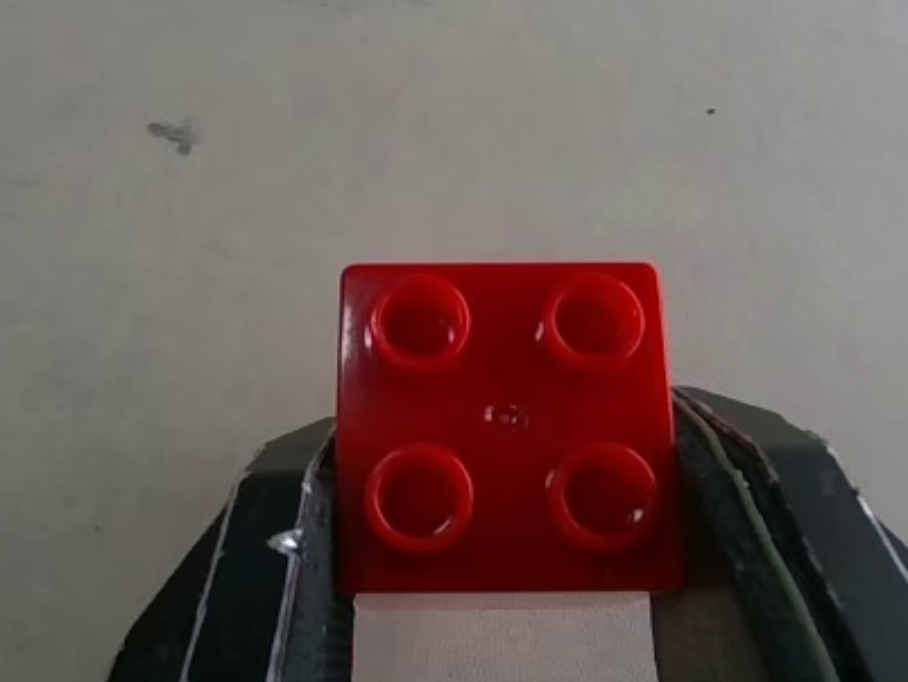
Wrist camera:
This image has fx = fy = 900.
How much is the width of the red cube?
3.1 cm
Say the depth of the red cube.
8.2 cm
